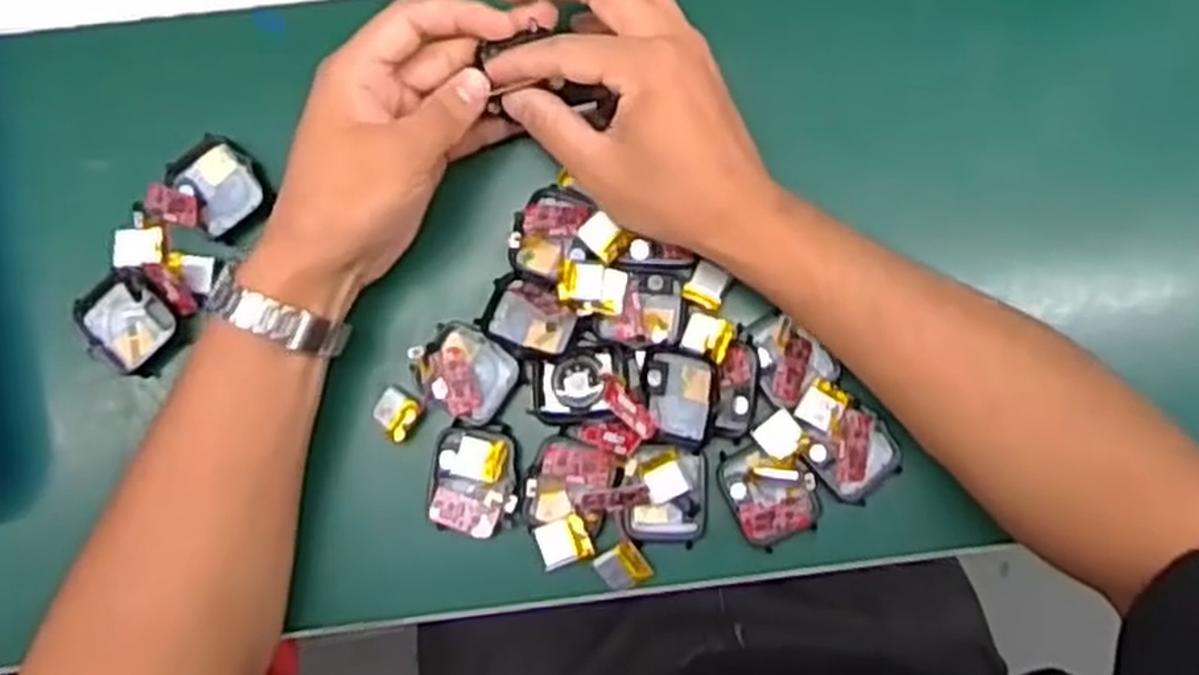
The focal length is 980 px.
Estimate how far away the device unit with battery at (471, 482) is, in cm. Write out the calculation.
Edges: (471, 427), (472, 538)
True size ≈ 5.0 cm
Apparent size = √((472 − 471)² + (538 − 427)²) = 111 px
Depth = focal length × true size / apparent size = 980 × 5.0 / 111 = 44.1 cm
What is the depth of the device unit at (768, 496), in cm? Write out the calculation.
Edges: (750, 441), (795, 535)
True size ≈ 4.7 cm
Apparent size = √((795 − 750)² + (535 − 441)²) = 104 px
Depth = focal length × true size / apparent size = 980 × 4.7 / 104 = 44.3 cm
